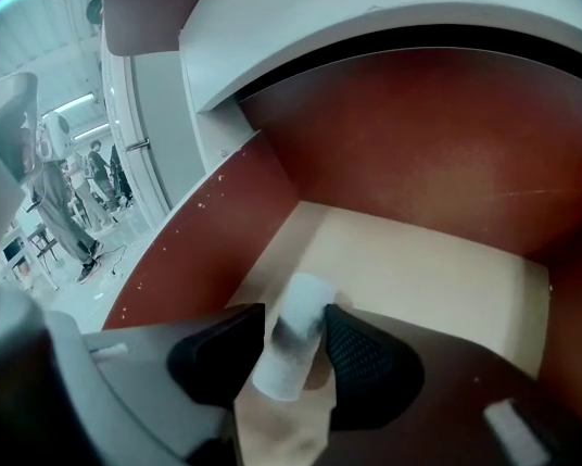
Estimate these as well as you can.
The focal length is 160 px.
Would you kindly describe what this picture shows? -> A gripper with black fingers is holding a small white cylinder over an open reddish-brown drawer with a pale bottom, while people stand in a bright room in the background.
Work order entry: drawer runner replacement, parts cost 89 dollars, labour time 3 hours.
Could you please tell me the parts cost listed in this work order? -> The parts cost listed is 89 dollars.
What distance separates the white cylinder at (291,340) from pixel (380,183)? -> 13.6 centimetres
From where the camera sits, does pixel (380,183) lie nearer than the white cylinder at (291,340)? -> no
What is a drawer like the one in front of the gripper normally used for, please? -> Storing things.
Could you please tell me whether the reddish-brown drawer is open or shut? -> It is open.
